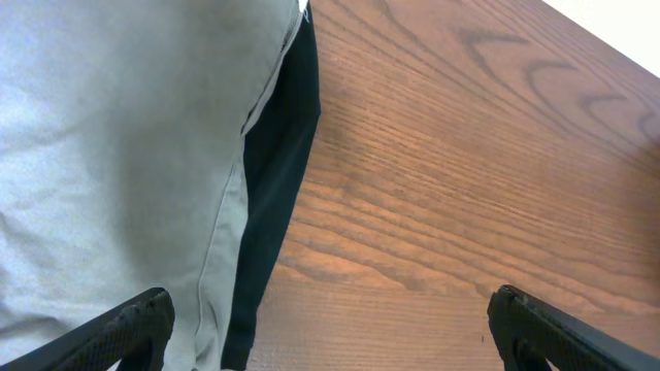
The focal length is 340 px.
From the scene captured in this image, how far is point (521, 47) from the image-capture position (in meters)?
0.371

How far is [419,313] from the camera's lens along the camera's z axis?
0.279m

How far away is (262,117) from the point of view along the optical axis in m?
0.223

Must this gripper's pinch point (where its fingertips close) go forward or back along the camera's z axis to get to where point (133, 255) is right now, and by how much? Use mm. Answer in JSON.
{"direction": "forward", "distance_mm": 74}

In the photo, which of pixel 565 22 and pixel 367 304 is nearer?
pixel 367 304

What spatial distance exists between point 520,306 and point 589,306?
39.8cm

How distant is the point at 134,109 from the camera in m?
0.182

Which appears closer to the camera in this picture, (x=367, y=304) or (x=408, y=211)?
(x=367, y=304)

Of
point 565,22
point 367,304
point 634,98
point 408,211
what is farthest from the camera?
point 634,98

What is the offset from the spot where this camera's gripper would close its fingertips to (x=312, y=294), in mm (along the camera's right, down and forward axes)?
(-13, 45, 147)

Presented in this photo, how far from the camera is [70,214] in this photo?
16.6cm

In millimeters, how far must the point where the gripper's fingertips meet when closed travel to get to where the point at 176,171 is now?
126

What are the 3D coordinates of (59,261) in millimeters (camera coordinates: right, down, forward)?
(-133, 37, 161)

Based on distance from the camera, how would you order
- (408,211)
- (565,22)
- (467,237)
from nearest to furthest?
(408,211)
(467,237)
(565,22)

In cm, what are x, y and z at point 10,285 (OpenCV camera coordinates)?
(-15.0, 4.6, 15.4)

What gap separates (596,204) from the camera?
0.402m

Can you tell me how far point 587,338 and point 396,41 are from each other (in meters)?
0.283

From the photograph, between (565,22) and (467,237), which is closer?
(467,237)

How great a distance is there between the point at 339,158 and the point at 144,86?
13.9cm

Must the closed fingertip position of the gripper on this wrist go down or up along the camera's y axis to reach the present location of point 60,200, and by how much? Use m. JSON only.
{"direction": "up", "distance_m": 0.026}

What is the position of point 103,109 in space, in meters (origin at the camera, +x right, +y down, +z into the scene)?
(-0.123, -0.041, 0.178)

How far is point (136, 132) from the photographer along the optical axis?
0.181m

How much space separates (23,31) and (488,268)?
1.225 ft

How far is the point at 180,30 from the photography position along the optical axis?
0.193 meters

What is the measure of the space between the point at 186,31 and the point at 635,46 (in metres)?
0.568

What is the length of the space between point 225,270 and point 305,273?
67 millimetres

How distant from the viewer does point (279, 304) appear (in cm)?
23.2
